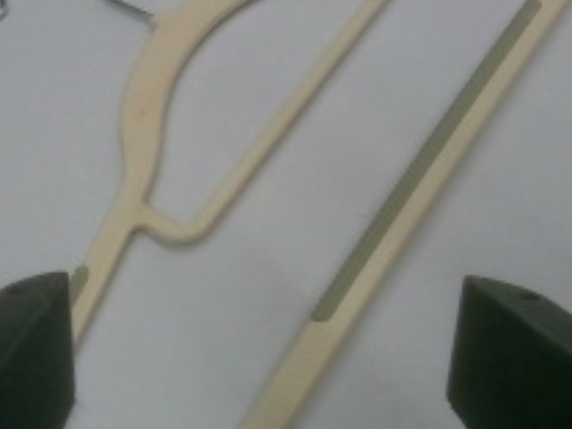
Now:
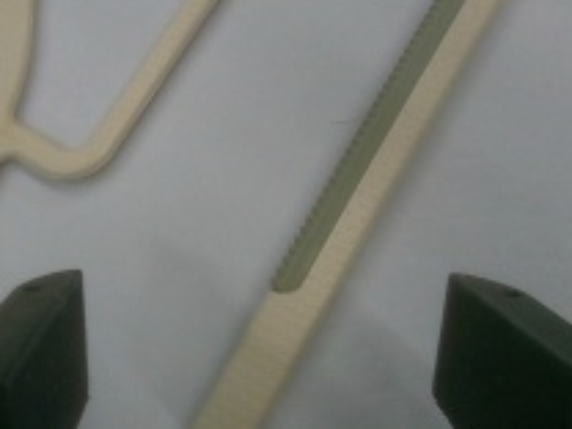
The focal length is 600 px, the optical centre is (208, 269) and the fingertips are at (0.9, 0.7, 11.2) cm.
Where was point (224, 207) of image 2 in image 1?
[282, 266]
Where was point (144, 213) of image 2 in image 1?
[227, 268]
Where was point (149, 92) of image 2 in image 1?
[236, 188]
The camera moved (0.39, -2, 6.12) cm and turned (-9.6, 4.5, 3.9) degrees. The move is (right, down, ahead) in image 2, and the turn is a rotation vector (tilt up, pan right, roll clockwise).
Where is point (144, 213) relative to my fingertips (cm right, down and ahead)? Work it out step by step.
Same point in image 1: (227, 268)
Lens distortion: small
Corrected for the turn = (227, 268) rotated by (9.6, -4.5, -3.9) degrees = (176, 167)
Parallax in y = 167 − 213 = -46 px
Pixels from centre = 167 − 269 = -102 px
Depth = (focal length × move down − pixels from centre × move ahead) ÷ parallax = (600 × (-2) − (-102) × 6.12) ÷ (-46) = (-1200 − (-624.24)) ÷ (-46) = -575.76 ÷ (-46) = 12.5 cm
Right of the camera = (x − centre x) × depth ÷ focal length = (144 − 208) × 12.5 ÷ 600 = -1.3 cm
Down from the camera = (y − centre y) × depth ÷ focal length = (213 − 269) × 12.5 ÷ 600 = -1.2 cm
From the fingertips = (right, down, depth) − fingertips = (-1.3, -1.2, 12.5) − (0.9, 0.7, 11.2) = (-2.2, -1.9, 1.3) cm
Between the fingers? no
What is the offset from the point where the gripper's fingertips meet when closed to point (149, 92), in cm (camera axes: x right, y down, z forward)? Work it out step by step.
Same point in image 1: (236, 188)
Lens distortion: small
Corrected for the turn = (236, 188) rotated by (9.6, -4.5, -3.9) degrees = (180, 82)
Parallax in x = 180 − 149 = 31 px
Pixels from centre = 180 − 208 = -28 px
Depth = (focal length × move right − pixels from centre × move ahead) ÷ parallax = (600 × 0.39 − (-28) × 6.12) ÷ 31 = (234 − (-171.36)) ÷ 31 = 405.36 ÷ 31 = 13.1 cm
Right of the camera = (x − centre x) × depth ÷ focal length = (149 − 208) × 13.1 ÷ 600 = -1.3 cm
Down from the camera = (y − centre y) × depth ÷ focal length = (92 − 269) × 13.1 ÷ 600 = -3.9 cm
From the fingertips = (right, down, depth) − fingertips = (-1.3, -3.9, 13.1) − (0.9, 0.7, 11.2) = (-2.2, -4.6, 1.9) cm
Between the fingers? no
